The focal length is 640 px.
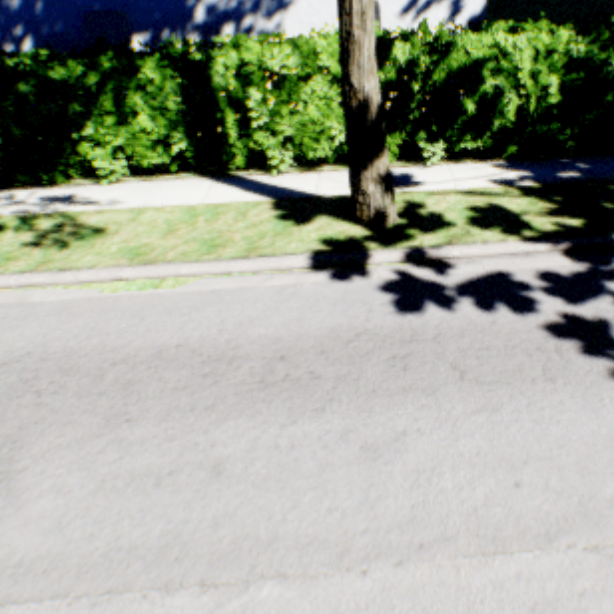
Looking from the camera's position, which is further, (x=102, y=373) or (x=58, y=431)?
(x=102, y=373)

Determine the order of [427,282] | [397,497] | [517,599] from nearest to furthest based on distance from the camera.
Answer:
[517,599] < [397,497] < [427,282]

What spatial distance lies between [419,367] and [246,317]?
2.21 metres

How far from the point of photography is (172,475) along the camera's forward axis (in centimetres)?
567

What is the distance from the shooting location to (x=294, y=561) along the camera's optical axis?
478cm

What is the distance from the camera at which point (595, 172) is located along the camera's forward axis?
9846 millimetres

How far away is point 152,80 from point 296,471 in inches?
301

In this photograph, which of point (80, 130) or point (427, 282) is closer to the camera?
point (427, 282)

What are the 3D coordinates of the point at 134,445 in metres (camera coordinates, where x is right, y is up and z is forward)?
(-1.43, -1.16, 6.03)

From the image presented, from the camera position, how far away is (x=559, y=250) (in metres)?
7.98

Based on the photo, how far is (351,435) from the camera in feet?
18.8

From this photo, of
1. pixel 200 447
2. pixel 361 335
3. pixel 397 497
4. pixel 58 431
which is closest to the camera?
pixel 397 497

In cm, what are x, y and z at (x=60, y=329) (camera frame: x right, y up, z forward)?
(-267, -21, 783)

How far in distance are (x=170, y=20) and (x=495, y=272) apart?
9.01 m

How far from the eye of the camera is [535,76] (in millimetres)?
9877

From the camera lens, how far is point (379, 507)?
5.04m

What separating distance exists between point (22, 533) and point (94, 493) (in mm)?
520

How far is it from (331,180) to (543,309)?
4838 mm

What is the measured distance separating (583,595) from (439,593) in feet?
3.12

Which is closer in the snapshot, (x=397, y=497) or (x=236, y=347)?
(x=397, y=497)

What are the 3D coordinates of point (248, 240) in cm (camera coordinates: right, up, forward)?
(-75, 95, 901)

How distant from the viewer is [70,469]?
19.4 feet

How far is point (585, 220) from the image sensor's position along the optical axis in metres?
8.42
